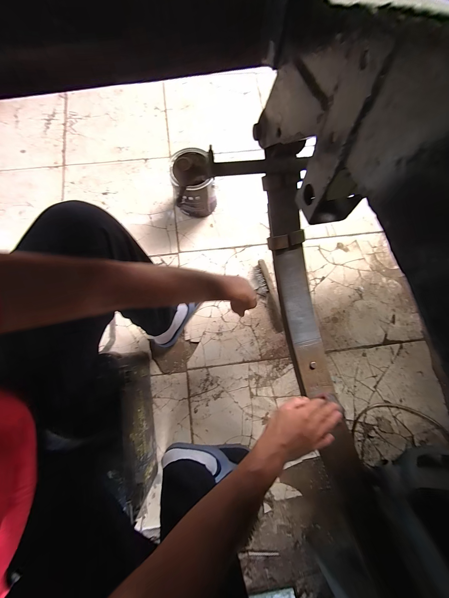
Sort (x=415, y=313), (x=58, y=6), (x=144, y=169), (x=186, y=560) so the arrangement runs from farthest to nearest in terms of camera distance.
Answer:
(x=144, y=169) > (x=415, y=313) > (x=186, y=560) > (x=58, y=6)

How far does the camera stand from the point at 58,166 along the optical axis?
2.523 ft

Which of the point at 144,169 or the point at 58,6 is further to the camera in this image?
the point at 144,169

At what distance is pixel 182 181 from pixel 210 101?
0.738 m

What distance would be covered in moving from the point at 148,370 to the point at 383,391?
0.716 m

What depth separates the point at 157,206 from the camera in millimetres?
770

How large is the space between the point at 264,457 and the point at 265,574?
0.514 metres

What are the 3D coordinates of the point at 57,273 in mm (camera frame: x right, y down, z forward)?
(-174, -26, 221)

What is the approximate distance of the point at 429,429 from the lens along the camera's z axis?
24.39 inches

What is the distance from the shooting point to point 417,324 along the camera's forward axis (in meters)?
0.685

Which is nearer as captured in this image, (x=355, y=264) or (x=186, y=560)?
(x=186, y=560)

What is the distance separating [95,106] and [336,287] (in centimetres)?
112.3

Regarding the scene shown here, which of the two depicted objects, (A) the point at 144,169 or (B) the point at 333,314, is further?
(A) the point at 144,169

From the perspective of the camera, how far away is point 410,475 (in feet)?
1.814

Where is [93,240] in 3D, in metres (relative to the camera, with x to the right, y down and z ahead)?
(-0.200, -0.089, 0.323)

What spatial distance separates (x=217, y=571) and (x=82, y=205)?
0.483m

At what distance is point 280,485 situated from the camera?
613 mm

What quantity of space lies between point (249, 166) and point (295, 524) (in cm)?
89.9

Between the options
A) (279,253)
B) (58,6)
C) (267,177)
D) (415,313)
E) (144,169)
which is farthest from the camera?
(144,169)

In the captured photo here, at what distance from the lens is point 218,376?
2.179ft

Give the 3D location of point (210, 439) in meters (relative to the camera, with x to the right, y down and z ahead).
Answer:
(-0.041, 0.410, 0.618)

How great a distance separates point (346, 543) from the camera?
21.75 inches

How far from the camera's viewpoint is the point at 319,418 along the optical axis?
1.272 ft
